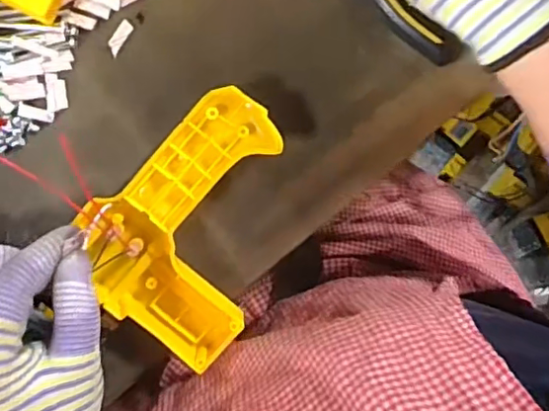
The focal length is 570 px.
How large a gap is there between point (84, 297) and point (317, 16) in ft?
0.73

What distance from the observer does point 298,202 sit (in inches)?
14.64

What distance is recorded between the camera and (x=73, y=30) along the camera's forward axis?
34.5 cm

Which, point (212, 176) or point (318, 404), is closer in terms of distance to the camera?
point (318, 404)

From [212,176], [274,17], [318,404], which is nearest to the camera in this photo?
[318,404]

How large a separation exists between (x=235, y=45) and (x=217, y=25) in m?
0.02

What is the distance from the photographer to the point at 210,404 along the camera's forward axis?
0.33 m

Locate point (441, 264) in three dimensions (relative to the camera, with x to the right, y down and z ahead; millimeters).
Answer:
(136, 48, 463)

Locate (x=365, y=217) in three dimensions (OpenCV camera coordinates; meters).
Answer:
(0.081, 0.011, 0.506)

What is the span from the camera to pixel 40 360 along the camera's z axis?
0.28 meters

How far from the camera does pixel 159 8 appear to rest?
0.35 m

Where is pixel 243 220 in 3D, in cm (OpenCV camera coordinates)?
(-2.0, 1.0, 36.8)

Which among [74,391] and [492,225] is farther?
[492,225]

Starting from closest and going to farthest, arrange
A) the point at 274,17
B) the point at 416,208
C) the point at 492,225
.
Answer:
1. the point at 274,17
2. the point at 416,208
3. the point at 492,225

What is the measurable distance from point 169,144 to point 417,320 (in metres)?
0.17

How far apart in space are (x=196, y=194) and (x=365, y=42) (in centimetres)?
14.8

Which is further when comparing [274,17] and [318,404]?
[274,17]

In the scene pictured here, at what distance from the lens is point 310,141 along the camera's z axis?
1.215 feet

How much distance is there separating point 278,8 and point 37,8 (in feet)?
0.48

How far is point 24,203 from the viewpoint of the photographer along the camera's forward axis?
1.159 ft

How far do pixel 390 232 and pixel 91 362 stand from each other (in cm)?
26.4

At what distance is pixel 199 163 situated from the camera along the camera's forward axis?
0.34 m

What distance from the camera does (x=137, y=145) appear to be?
0.35 meters
